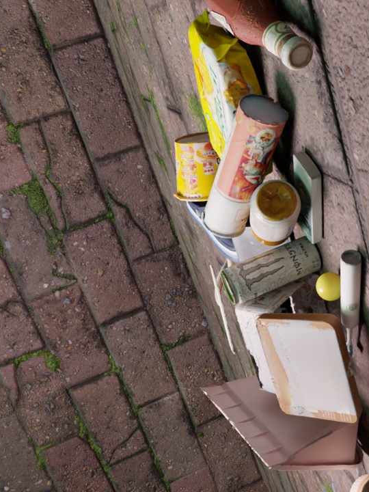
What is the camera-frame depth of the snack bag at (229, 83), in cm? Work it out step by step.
Edge pixels: (192, 22), (223, 154)
Actual span across the line of sight ≈ 20.7 cm
Span in the image = √((223 - 192)² + (154 - 22)²) = 136 px
Focal length ≈ 630 px
Distance from the camera = focal length · actual span / span in the image = 630 · 20.7 / 136 = 95.9 cm
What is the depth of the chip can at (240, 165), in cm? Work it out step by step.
Edge pixels: (268, 96), (222, 235)
Actual span across the line of sight ≈ 21.1 cm
Span in the image = √((268 - 222)² + (235 - 96)²) = 146 px
Distance from the camera = focal length · actual span / span in the image = 630 · 21.1 / 146 = 91.0 cm
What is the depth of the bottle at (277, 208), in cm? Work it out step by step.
Edge pixels: (274, 180), (274, 246)
Actual span across the line of sight ≈ 9.6 cm
Span in the image = 246 - 180 = 66 px
Distance from the camera = focal length · actual span / span in the image = 630 · 9.6 / 66 = 91.6 cm
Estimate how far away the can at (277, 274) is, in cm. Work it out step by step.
Edge pixels: (224, 290), (319, 250)
Actual span across the line of sight ≈ 15.5 cm
Span in the image = √((319 - 224)² + (290 - 250)²) = 103 px
Distance from the camera = focal length · actual span / span in the image = 630 · 15.5 / 103 = 94.8 cm
